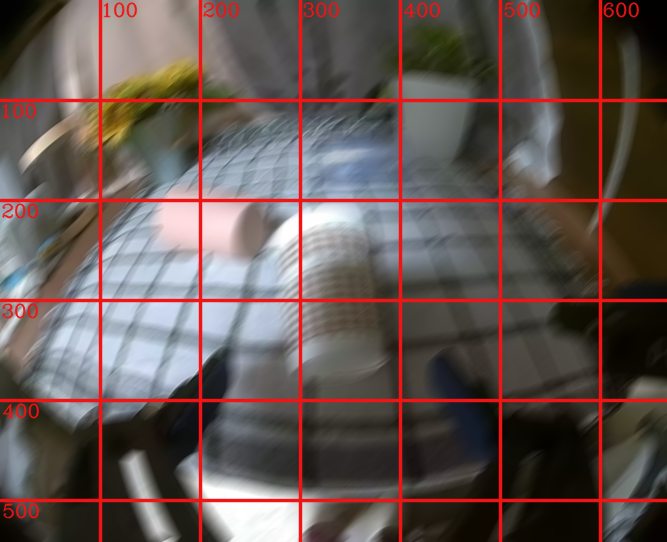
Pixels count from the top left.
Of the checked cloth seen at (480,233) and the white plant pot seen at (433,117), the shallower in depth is the checked cloth.
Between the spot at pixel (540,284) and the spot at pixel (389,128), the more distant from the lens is the spot at pixel (389,128).
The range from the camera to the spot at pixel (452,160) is 14.9 inches.
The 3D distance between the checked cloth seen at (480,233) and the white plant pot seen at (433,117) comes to 8.7 inches.
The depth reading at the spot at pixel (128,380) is 5.9 inches.
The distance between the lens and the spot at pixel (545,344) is 5.7 inches.
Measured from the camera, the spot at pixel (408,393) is 5.5 inches away.
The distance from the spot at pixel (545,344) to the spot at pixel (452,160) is 14.0 inches.
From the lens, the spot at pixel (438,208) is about 10.8 inches away.
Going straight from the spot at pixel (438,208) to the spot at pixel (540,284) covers 5.7 inches.
